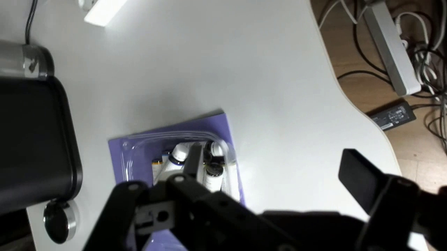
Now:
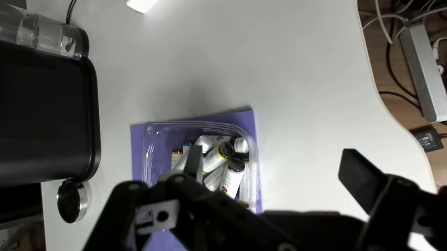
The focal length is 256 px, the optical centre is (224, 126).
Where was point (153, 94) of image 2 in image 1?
[126, 107]
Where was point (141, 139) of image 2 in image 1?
[119, 155]
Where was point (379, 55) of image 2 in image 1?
[347, 36]
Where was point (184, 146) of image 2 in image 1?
[163, 156]
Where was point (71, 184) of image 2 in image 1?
[56, 205]
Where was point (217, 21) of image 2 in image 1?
[178, 28]
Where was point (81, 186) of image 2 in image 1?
[67, 205]
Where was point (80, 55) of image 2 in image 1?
[46, 74]
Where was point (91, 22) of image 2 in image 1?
[52, 39]
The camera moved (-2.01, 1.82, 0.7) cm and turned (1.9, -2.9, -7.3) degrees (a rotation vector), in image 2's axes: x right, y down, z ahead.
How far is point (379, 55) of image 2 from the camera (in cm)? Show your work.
Match in image 1: (347, 36)
Lens distortion: small
Corrected for the turn = (347, 36) rotated by (-1.9, 2.9, 7.3) degrees = (372, 60)
Shift in x = 372 - 379 = -7 px, too small to triangulate
Depth ~ 93.2 cm
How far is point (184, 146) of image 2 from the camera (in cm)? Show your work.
Match in image 1: (163, 156)
Lens distortion: small
Corrected for the turn = (163, 156) rotated by (-1.9, 2.9, 7.3) degrees = (172, 157)
Shift in x = 172 - 184 = -12 px
Pixels from centre = 172 - 224 = -52 px
Depth = (focal length * move right - pixels from centre * move ahead) / shift = (256 * (-2.01) - (-52) * 0.7) / (-12) = (-514.56 - (-36.4)) / (-12) = -478.16 / (-12) = 39.8 cm
